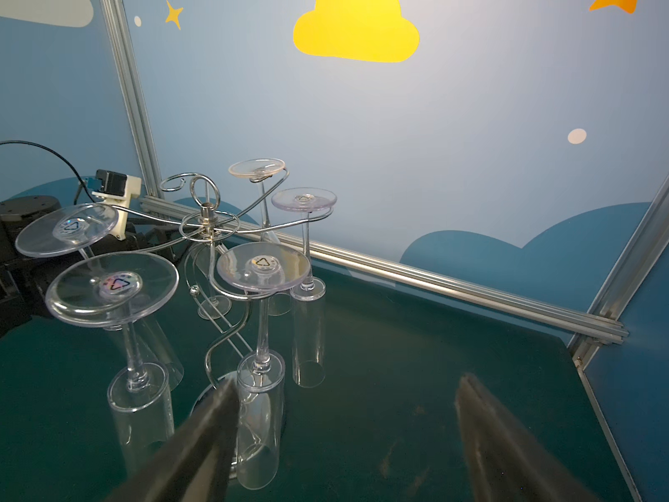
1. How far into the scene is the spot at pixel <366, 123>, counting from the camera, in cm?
58.5 cm
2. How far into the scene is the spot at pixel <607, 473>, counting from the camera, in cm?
42.9 cm
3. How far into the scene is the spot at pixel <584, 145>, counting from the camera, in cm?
47.1 cm
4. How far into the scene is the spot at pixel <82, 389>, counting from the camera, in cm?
49.1 cm
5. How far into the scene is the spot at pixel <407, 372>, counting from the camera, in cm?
54.4 cm
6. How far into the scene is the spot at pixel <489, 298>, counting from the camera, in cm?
62.4 cm
